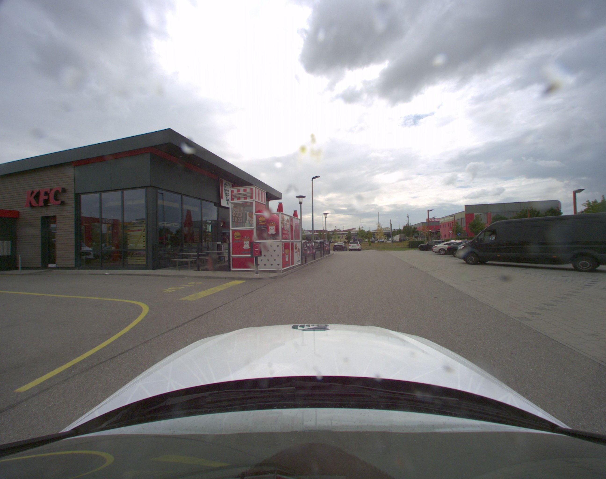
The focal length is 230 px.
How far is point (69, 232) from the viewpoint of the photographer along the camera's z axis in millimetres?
12346

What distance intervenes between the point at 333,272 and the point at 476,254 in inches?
380

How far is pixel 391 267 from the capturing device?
40.8 ft

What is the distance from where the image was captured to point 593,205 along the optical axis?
812 inches

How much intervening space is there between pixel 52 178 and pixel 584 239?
27.0 metres

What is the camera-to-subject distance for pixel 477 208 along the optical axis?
71.0 m

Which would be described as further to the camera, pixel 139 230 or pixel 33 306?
pixel 139 230

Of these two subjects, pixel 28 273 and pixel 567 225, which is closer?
pixel 567 225

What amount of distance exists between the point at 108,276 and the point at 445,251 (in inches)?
1031

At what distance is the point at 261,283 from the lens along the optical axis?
789 centimetres

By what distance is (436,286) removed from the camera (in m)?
7.34

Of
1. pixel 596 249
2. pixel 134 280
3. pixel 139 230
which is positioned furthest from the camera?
pixel 139 230

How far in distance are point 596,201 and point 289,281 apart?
2972 centimetres

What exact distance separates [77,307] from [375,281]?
27.5 ft

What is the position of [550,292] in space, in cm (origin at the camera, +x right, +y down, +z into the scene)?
(681, 151, 636)

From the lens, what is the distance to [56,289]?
23.9 ft

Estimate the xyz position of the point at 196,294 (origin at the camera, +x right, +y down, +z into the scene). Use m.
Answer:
(-3.11, 1.57, 6.37)

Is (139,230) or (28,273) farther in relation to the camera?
(139,230)

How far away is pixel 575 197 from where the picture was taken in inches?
820

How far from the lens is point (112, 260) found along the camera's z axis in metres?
18.2

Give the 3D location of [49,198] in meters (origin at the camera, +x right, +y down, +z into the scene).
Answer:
(-14.11, -2.14, 12.40)

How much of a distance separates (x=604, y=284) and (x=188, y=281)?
13.8 meters

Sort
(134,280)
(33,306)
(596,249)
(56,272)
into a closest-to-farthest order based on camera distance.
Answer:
(33,306)
(134,280)
(596,249)
(56,272)
